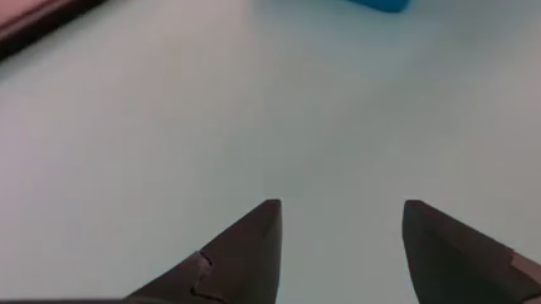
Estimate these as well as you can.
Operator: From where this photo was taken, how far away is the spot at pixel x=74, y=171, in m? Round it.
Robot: The depth is 0.27 meters.
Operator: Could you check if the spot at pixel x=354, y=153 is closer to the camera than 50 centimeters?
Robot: yes
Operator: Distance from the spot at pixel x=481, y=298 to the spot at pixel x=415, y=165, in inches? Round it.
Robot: About 9 inches.
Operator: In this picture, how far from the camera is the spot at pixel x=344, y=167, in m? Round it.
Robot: I'd estimate 0.27 meters.
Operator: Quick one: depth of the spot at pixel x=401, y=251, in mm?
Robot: Roughly 234 millimeters.
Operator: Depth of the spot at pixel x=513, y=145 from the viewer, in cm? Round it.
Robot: 28 centimeters.
